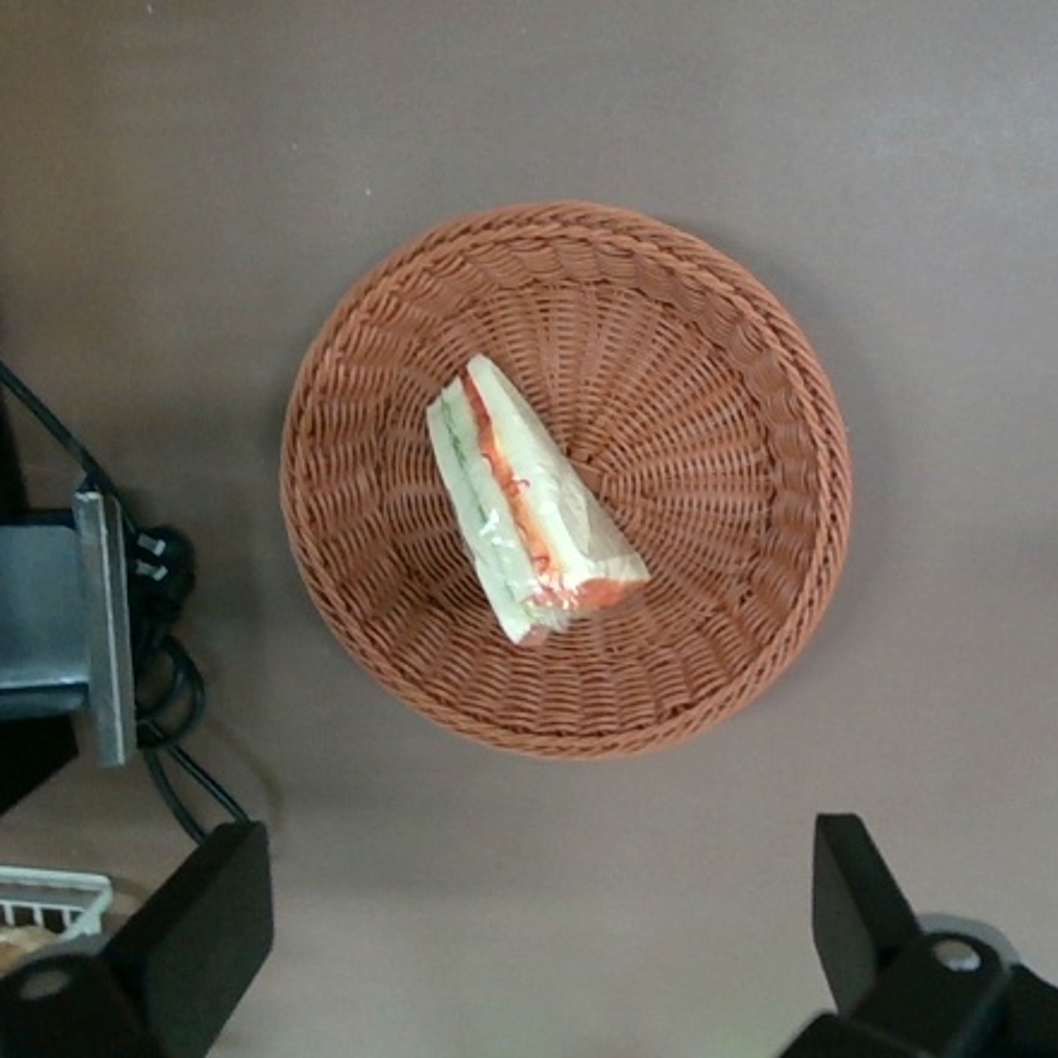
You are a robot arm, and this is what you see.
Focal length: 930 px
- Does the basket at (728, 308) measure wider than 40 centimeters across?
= No
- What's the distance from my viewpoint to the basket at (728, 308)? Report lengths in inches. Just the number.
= 18
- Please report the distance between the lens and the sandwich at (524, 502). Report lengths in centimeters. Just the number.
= 43
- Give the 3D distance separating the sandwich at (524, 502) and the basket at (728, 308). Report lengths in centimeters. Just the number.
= 14
